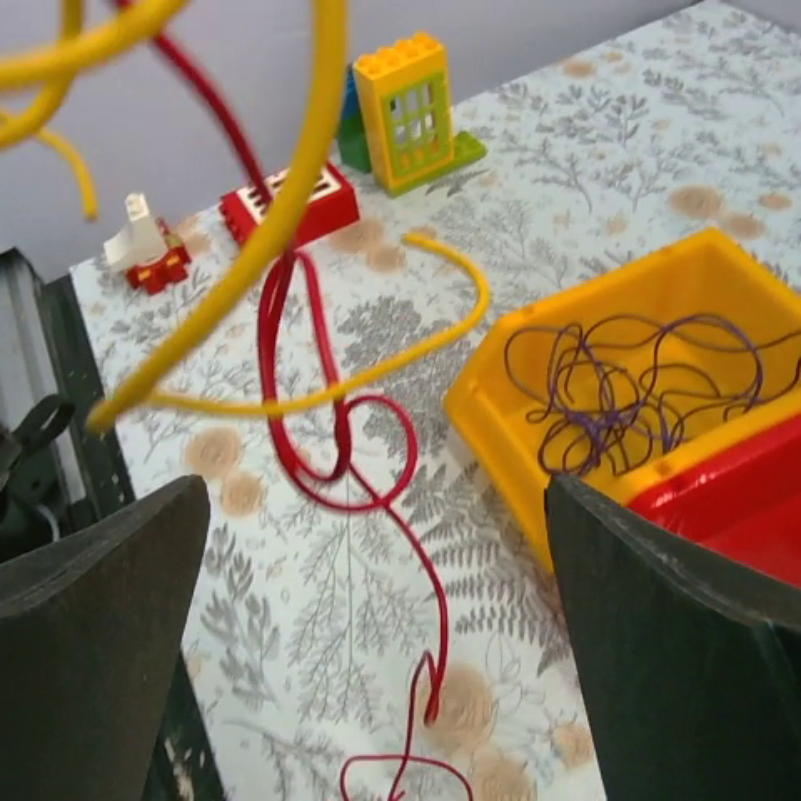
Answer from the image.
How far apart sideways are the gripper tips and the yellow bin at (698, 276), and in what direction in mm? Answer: right 182 mm
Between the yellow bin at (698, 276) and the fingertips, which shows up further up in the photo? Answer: the yellow bin at (698, 276)
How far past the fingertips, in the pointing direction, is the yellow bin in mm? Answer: approximately 217 mm
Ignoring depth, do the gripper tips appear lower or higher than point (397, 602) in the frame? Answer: higher
